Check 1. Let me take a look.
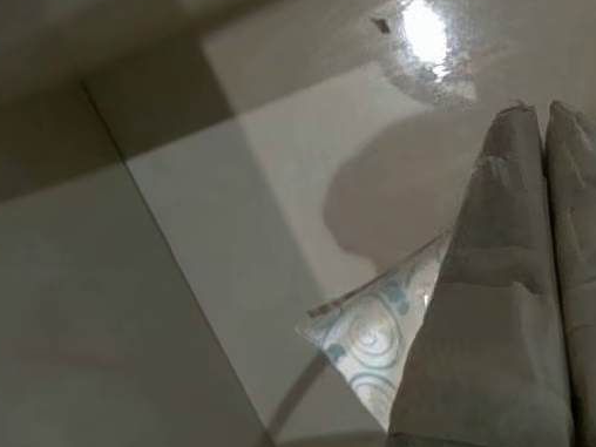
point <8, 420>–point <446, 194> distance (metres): 0.16
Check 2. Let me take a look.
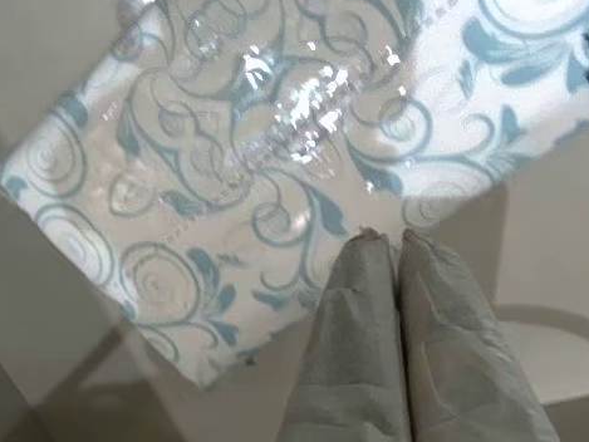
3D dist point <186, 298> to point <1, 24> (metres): 0.11
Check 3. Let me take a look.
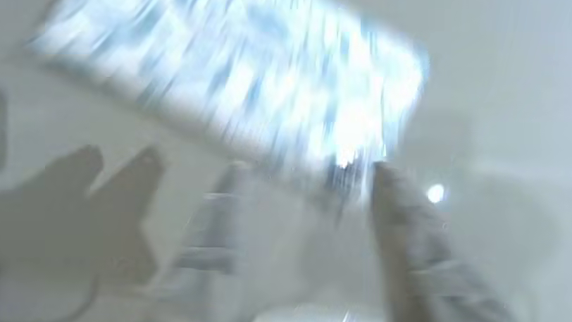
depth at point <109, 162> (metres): 0.35
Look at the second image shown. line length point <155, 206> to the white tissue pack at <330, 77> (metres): 0.07
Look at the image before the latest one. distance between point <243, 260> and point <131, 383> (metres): 0.11
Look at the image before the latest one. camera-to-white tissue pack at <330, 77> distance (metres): 0.22
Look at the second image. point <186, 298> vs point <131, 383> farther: point <131, 383>
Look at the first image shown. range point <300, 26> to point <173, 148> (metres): 0.08
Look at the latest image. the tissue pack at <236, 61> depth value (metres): 0.37
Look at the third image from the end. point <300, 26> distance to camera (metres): 0.27
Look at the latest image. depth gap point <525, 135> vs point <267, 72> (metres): 0.09
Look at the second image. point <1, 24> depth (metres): 0.27
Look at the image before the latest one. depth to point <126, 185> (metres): 0.25
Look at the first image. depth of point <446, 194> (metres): 0.26
